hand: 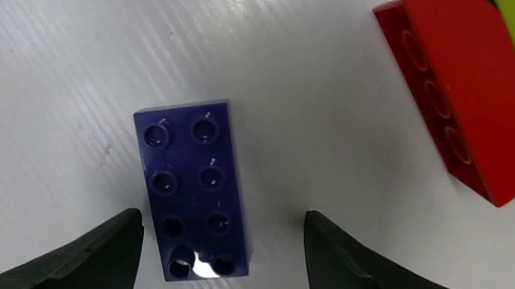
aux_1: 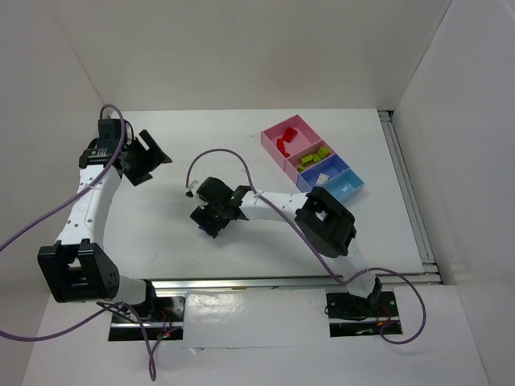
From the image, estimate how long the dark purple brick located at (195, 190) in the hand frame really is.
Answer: I make the dark purple brick located at (195, 190) in the hand frame about 6.1 cm.
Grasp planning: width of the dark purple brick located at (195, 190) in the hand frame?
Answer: That'd be about 3.1 cm.
